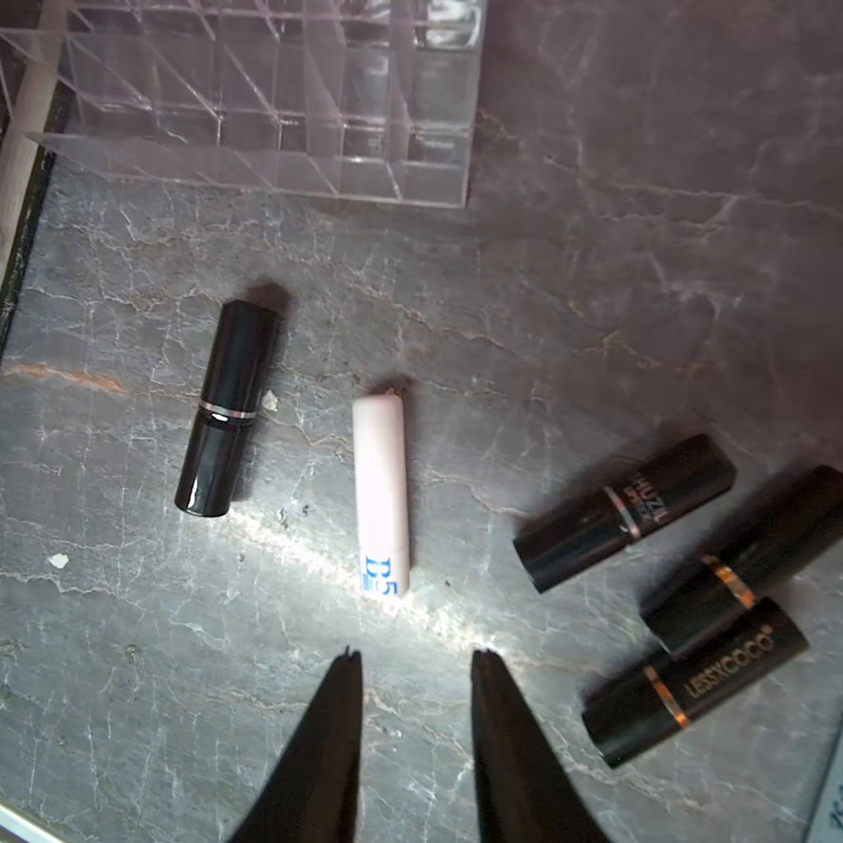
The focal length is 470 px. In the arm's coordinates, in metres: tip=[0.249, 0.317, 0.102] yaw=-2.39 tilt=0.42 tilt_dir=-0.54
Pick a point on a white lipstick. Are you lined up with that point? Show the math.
White lipstick: at (379, 497)
Spot straight below the gripper: (441, 536)
Offset right in the picture ≈ -0.020 m
Offset up in the picture ≈ 0.018 m
Picture right, in the arm's axes = (cos(yaw), sin(yaw)) = (cos(-2.39), sin(-2.39)) = (-0.731, -0.683)
Picture up, in the arm's axes = (-sin(yaw), cos(yaw)) = (0.683, -0.731)
Move = offset right × picture right + offset up × picture up = -0.020 × (-0.731, -0.683) + 0.018 × (0.683, -0.731) = (0.027, 0.001) m
Target = tip + move = (0.249, 0.317) + (0.027, 0.001) = (0.276, 0.318) m
Distance to move = √(0.027² + 0.001²) = 0.027 m
Lined up (within 0.02 m)? 0.027 ≥ 0.02, so no
